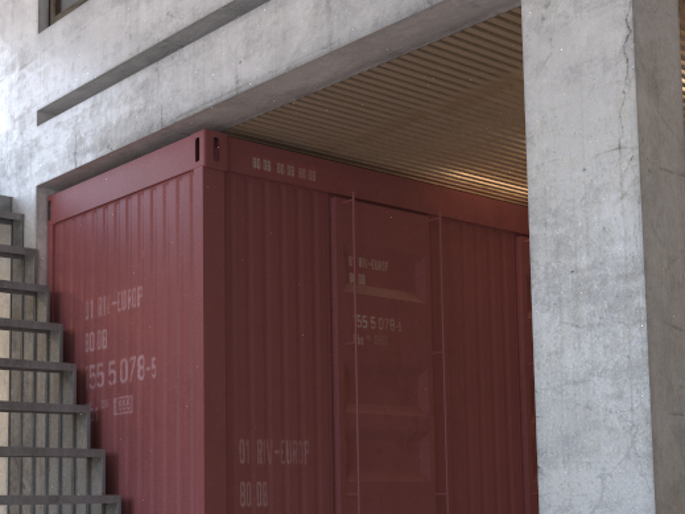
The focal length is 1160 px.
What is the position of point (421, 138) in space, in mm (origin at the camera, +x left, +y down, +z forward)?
(-490, -739, 7495)

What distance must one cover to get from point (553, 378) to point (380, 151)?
3.27 m

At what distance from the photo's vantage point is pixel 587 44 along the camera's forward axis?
4868mm

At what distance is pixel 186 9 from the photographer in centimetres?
707

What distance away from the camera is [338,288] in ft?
24.6

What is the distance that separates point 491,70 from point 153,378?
2699mm

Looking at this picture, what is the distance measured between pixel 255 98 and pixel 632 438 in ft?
10.3

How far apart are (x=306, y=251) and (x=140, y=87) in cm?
147

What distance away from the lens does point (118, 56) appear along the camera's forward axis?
7.61 metres

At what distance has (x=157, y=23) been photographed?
730cm

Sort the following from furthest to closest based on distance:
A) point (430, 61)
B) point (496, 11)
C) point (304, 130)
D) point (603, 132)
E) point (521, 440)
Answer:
point (521, 440) > point (304, 130) > point (430, 61) > point (496, 11) > point (603, 132)

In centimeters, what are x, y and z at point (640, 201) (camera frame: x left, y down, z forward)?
(-113, -20, 458)

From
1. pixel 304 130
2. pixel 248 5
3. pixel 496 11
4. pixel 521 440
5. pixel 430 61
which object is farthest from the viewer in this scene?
pixel 521 440

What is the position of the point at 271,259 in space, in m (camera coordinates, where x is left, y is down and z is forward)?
(0.44, 0.02, 7.21)

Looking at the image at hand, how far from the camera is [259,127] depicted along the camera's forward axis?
7.19 metres

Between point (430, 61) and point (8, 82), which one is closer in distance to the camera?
point (430, 61)

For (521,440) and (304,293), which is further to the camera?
(521,440)

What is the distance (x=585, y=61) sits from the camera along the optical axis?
4.87m

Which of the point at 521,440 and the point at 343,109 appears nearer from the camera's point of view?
the point at 343,109

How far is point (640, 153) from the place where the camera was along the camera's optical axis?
4628 mm

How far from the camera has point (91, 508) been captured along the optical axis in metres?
7.23

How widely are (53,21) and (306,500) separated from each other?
3978 millimetres

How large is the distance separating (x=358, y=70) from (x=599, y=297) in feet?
7.28
